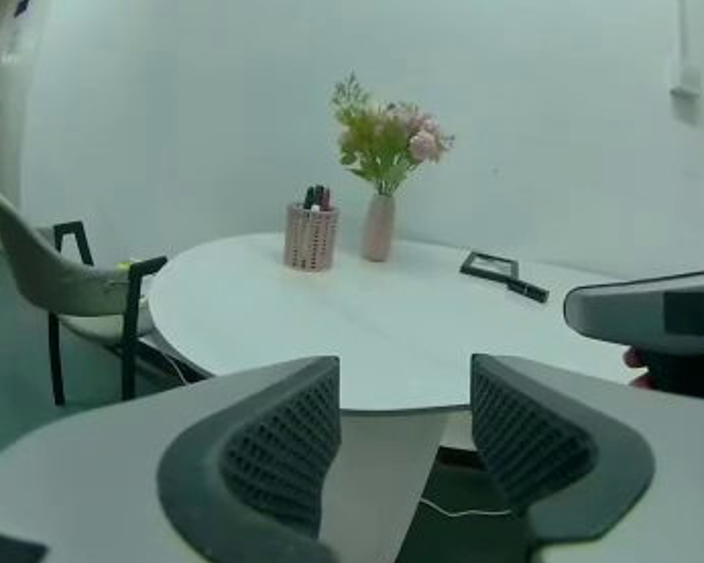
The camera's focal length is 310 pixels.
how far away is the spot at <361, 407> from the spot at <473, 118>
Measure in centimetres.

roughly 73.5 centimetres

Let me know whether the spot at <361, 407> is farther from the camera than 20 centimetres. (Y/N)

Y

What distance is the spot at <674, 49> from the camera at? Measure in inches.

roughly 16.6 inches

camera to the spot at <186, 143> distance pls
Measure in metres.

roughly 0.940 metres

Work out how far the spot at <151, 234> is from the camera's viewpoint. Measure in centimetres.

roughly 109.4 centimetres

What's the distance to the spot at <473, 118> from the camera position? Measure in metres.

roughly 0.676 metres

